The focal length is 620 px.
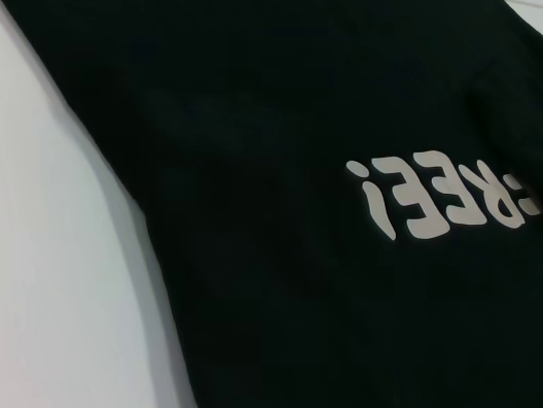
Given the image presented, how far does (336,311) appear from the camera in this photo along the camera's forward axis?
266 millimetres

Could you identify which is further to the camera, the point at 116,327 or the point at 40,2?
the point at 40,2

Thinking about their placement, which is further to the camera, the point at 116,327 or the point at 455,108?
the point at 455,108

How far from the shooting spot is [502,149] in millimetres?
440

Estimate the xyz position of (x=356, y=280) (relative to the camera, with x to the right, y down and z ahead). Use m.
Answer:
(0.039, 0.035, 0.286)

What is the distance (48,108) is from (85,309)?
0.298 feet

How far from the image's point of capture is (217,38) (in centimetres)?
34.1

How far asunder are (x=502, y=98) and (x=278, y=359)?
32.3cm

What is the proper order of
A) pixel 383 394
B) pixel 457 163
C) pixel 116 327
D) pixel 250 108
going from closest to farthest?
pixel 116 327 → pixel 383 394 → pixel 250 108 → pixel 457 163

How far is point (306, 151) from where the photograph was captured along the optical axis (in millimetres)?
324

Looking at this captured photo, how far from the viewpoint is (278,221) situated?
0.920 feet

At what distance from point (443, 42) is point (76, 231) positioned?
0.364 m

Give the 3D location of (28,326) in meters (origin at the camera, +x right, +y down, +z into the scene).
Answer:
(-0.078, 0.039, 0.199)

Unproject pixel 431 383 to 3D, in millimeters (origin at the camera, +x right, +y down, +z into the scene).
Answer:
(69, 78, 274)

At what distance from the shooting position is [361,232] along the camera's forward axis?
310 mm

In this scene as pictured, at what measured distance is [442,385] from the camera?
0.908 feet

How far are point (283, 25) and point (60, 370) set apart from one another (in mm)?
261

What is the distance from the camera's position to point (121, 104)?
27.1 centimetres

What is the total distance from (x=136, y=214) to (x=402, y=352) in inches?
5.09

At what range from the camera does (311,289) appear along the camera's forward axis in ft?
0.871

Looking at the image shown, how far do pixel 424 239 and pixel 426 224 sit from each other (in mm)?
13

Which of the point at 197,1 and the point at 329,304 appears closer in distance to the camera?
the point at 329,304

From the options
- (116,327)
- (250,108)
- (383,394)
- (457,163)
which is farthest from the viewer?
(457,163)
